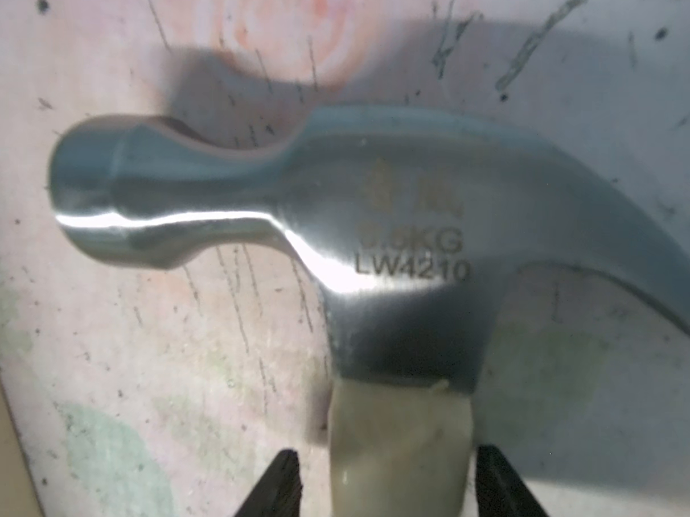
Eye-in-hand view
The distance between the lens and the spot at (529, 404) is 9.2 cm.
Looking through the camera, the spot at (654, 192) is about 7.4 cm away.
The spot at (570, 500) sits 9.5 cm from the camera.
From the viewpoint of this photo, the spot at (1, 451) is 12.7 cm away.
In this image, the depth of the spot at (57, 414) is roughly 12.8 cm.
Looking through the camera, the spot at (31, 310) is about 12.0 cm away.
